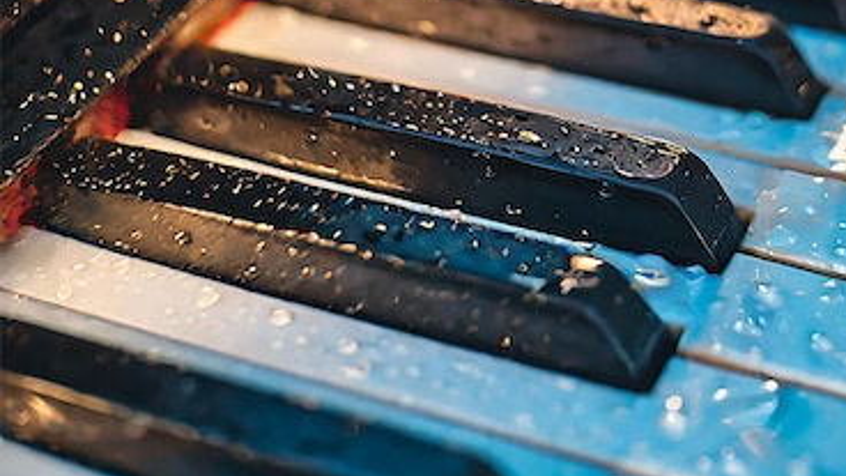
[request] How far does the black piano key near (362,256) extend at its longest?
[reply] 8.5 centimetres
